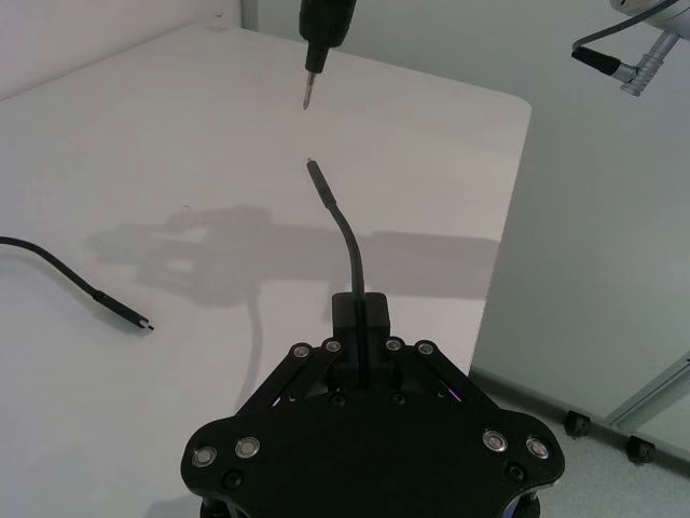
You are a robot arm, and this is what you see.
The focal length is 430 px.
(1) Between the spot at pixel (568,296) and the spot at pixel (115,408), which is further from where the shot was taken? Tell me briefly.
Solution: That's the spot at pixel (568,296).
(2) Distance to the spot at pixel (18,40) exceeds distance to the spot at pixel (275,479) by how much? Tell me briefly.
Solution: Around 35.8 cm, I think.
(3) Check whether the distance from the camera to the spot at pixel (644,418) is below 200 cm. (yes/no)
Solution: yes
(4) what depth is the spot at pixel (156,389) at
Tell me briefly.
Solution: Depth: 22.7 cm.
